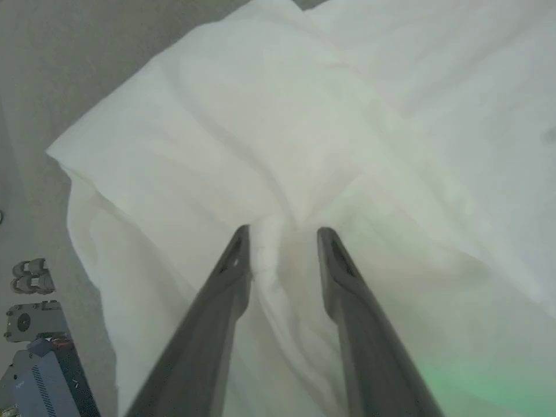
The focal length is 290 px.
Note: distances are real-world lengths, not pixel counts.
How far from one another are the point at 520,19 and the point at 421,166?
0.07 m

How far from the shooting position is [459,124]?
106mm

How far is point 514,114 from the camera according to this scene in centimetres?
10.1

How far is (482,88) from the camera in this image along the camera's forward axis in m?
0.11

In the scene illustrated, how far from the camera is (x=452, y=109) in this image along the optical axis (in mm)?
108

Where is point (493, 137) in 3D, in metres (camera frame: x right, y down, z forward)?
(0.077, -0.025, 0.101)

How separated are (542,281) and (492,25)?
99mm

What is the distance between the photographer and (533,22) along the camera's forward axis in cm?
10.8

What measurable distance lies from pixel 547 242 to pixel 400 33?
99mm

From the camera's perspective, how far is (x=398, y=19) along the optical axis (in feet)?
0.41

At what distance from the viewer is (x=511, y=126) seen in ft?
0.33

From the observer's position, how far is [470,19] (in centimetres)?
11.5

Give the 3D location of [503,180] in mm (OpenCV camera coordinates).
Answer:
(78, -10, 99)

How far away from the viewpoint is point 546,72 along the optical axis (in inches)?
4.03

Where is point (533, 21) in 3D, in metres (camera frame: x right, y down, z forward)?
(0.101, -0.074, 0.108)
